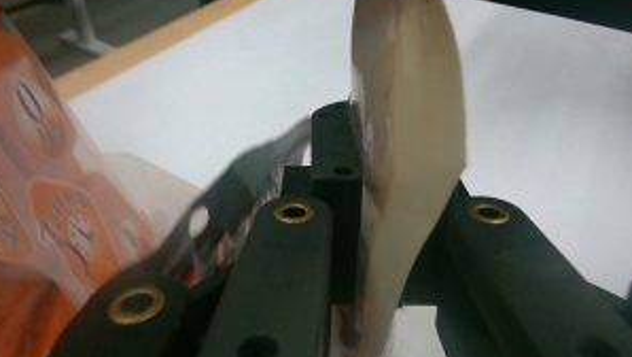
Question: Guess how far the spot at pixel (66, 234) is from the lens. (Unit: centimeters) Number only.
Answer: 18.6

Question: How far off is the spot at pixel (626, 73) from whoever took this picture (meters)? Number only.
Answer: 0.458

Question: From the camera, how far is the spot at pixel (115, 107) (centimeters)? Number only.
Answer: 40.6

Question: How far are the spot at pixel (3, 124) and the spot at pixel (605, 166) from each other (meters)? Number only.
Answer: 0.387

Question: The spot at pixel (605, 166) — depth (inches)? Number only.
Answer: 13.8

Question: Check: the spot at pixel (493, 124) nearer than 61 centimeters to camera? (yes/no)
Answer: yes

